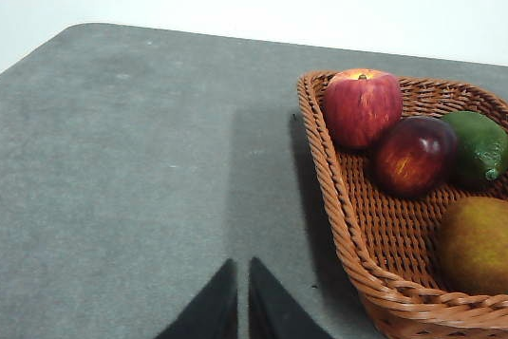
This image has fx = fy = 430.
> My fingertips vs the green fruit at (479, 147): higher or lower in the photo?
lower
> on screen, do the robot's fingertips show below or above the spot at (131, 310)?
above
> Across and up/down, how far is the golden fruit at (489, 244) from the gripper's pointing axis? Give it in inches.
6 inches to the right, 2 inches down
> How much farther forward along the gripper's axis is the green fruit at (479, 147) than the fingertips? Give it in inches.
9 inches
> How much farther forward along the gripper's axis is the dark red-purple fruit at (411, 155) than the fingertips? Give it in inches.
8 inches
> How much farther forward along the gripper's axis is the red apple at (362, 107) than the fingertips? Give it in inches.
10 inches
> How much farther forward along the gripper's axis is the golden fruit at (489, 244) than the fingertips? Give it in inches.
4 inches
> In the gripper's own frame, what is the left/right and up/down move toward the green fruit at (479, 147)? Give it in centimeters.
18 centimeters to the right, 3 centimeters down
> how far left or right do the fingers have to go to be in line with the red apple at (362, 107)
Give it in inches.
4 inches to the right
